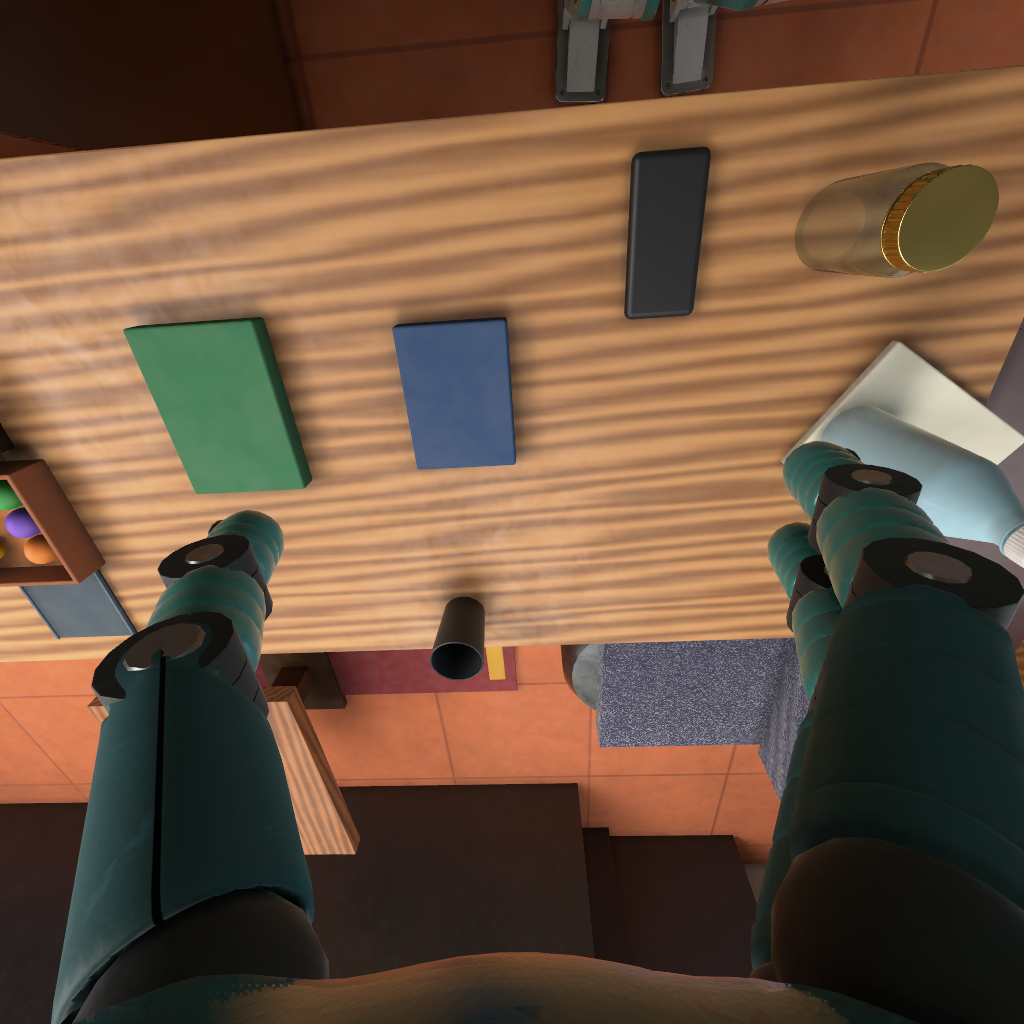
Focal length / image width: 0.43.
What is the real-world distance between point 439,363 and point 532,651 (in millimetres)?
1413

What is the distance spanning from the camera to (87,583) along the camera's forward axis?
2.086 ft

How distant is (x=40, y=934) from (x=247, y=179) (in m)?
2.88

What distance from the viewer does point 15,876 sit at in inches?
79.38

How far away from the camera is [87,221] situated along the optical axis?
0.43 m

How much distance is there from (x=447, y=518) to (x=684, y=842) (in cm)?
249.1

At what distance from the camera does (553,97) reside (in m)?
0.95

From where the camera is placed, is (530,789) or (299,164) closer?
(299,164)

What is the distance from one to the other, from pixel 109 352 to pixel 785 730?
1.28 meters

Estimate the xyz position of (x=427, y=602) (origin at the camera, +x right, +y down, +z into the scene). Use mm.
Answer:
(-116, 124, 644)

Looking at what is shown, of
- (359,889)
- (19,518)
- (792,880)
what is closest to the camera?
(792,880)

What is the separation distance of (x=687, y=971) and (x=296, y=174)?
2725 mm

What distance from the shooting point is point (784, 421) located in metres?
0.51

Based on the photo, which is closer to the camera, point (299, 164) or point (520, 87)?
point (299, 164)

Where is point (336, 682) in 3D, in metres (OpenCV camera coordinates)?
(-0.663, 0.644, 1.780)

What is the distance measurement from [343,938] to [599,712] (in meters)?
1.44

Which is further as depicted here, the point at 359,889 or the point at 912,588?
the point at 359,889

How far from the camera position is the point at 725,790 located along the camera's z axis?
2.11m

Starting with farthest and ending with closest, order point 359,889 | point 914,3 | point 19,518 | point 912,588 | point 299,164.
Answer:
point 359,889 > point 914,3 > point 19,518 > point 299,164 > point 912,588

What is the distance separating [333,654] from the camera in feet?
5.64

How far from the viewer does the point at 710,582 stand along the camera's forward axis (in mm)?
616

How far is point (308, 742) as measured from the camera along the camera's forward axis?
127.5cm

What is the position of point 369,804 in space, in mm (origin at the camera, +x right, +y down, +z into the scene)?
(-630, 1292, 2082)
